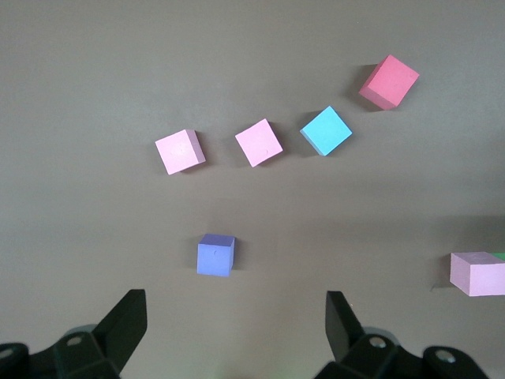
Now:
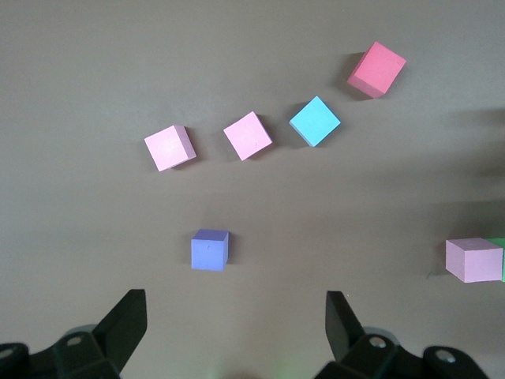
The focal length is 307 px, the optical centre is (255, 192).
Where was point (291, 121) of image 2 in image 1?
[303, 130]
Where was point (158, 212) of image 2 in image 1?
[165, 215]
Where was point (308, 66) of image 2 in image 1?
[320, 76]
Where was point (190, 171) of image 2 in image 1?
[199, 176]
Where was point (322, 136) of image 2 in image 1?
[333, 145]
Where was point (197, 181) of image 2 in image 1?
[206, 185]
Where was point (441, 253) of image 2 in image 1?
[446, 265]
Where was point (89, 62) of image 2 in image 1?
[102, 63]
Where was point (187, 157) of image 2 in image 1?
[197, 161]
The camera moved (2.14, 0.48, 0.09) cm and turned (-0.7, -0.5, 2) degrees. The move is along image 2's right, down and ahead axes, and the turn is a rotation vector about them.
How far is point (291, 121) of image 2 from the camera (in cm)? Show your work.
Match in image 1: (303, 130)
Lens distortion: small
With the camera's turn undone = (303, 130) rotated by (0.7, 0.5, -2) degrees = (304, 124)
Disparity in x = 304 - 291 = 13 px
Pixels from centre = 304 - 255 = 49 px
Depth = (focal length * move right - pixels from centre * move ahead) / disparity = (307 * 2.14 - 49 * 0.09) / 13 = (656.98 - 4.41) / 13 = 652.57 / 13 = 50.2 cm
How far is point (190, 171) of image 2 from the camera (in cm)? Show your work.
Match in image 1: (199, 176)
Lens distortion: small
With the camera's turn undone = (199, 176) rotated by (0.7, 0.5, -2) degrees = (201, 174)
Disparity in x = 201 - 190 = 11 px
Pixels from centre = 201 - 255 = -54 px
Depth = (focal length * move right - pixels from centre * move ahead) / disparity = (307 * 2.14 - (-54) * 0.09) / 11 = (656.98 - (-4.86)) / 11 = 661.84 / 11 = 60.2 cm
